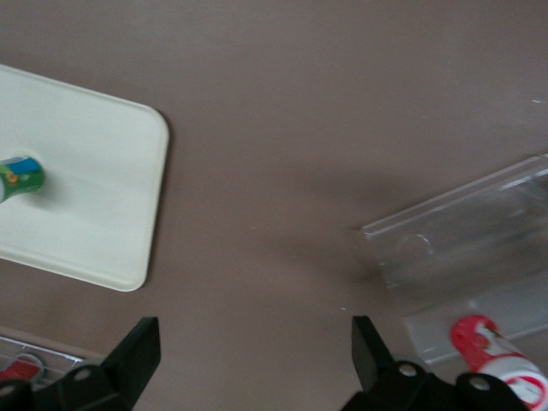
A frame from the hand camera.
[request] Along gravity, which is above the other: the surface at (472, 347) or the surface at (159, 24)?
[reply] the surface at (472, 347)
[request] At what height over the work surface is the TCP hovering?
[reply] roughly 0.280 m
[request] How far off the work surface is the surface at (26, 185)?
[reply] roughly 0.028 m
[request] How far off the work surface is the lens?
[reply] roughly 0.411 m
